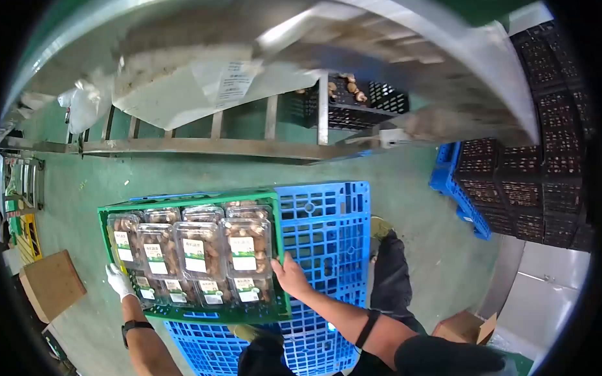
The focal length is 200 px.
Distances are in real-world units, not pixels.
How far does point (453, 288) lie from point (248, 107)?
7.619ft

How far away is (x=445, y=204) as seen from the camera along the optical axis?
108.5 centimetres

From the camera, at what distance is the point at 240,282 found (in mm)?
533

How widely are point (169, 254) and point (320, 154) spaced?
0.511m

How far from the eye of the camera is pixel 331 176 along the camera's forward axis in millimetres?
890

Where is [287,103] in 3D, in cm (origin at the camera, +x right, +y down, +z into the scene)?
(-6.0, -37.1, 82.3)

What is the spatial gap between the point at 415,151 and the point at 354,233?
609mm

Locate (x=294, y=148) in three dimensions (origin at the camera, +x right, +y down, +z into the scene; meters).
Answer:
(-0.017, -0.104, 0.509)

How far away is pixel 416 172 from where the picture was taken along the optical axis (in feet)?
3.268

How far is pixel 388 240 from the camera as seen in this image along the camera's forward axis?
2.713 feet

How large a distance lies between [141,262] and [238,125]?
25.41 inches

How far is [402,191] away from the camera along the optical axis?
0.984 meters

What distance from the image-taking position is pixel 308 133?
853 mm

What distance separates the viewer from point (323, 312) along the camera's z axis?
382 millimetres

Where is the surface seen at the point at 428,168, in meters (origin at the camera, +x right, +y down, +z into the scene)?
(0.766, -0.113, 1.007)

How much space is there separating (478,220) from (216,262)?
64.60 inches

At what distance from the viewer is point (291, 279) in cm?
44.6

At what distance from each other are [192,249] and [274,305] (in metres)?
0.338
